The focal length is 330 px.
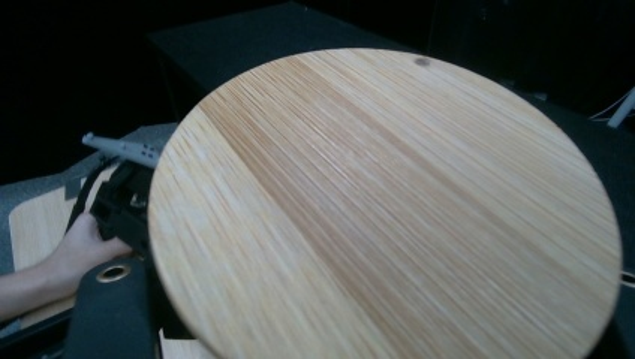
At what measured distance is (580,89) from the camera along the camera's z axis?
2.25 m

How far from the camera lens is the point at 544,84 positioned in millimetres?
2330

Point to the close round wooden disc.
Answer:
[382, 208]
